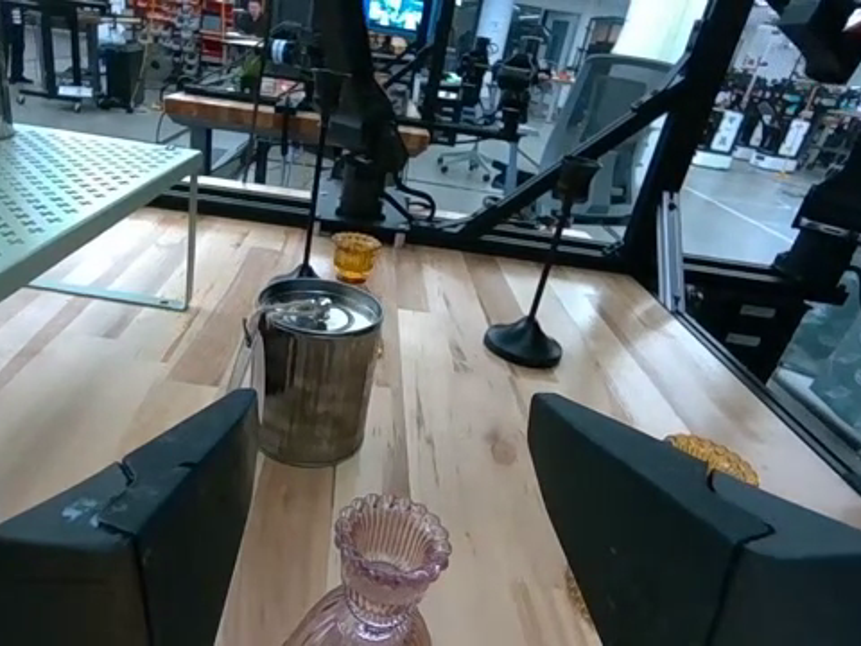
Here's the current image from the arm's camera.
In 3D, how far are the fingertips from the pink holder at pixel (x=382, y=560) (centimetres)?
around 11 centimetres
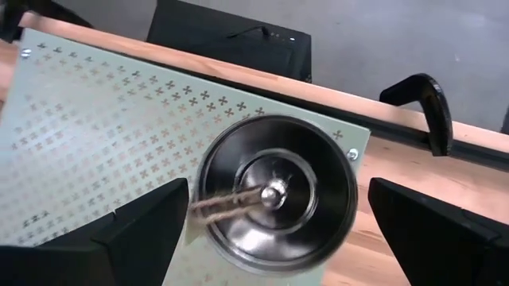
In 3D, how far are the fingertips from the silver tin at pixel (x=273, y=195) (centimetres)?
around 7 centimetres
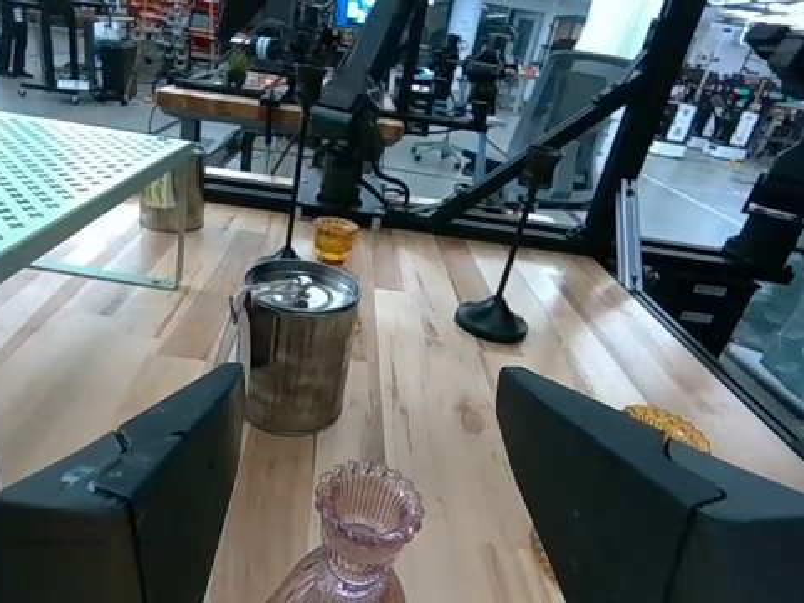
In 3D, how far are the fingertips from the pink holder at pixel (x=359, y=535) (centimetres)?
around 10 centimetres
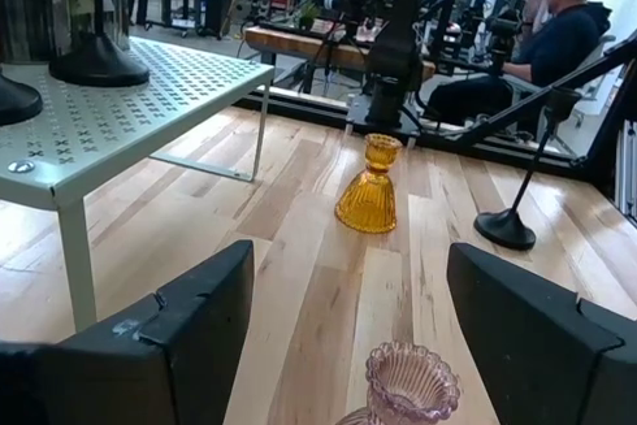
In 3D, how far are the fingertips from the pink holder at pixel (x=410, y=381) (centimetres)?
around 10 centimetres
